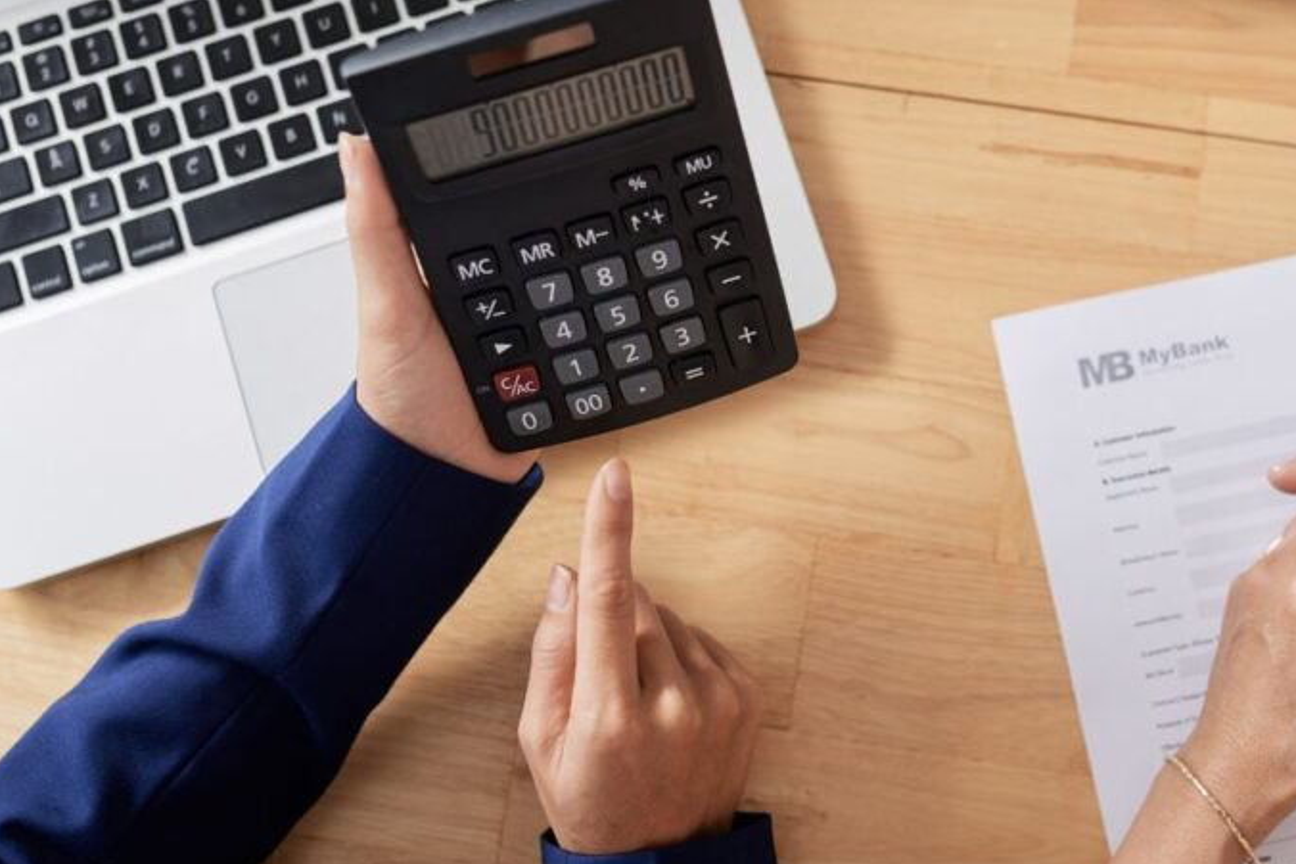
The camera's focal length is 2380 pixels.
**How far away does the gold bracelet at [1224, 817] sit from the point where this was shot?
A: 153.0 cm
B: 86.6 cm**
B

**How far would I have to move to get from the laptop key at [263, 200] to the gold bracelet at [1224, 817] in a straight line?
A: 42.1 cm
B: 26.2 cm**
A

